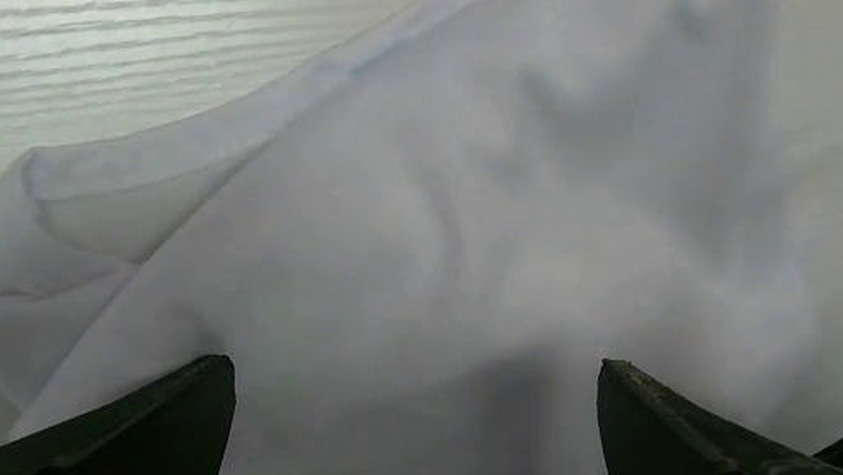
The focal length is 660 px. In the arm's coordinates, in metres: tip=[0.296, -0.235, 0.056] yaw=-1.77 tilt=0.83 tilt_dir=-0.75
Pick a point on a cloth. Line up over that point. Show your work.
Cloth: pixel (520, 185)
Going straight down, the gripper lands at: (348, 335)
Gap right in the picture ≈ 0.058 m
Gap up in the picture ≈ 0.039 m
Picture right, in the arm's axes = (cos(yaw), sin(yaw)) = (cos(-1.77), sin(-1.77)) = (-0.198, -0.980)
Picture up, in the arm's axes = (-sin(yaw), cos(yaw)) = (0.980, -0.198)
Move = gap right × picture right + gap up × picture up = 0.058 × (-0.198, -0.980) + 0.039 × (0.980, -0.198) = (0.027, -0.065) m
Target = tip + move = (0.296, -0.235) + (0.027, -0.065) = (0.323, -0.300) m
Distance to move = √(0.027² + (-0.065)²) = 0.070 m
Lined up before moving (within 0.02 m)? 0.070 ≥ 0.02, so no
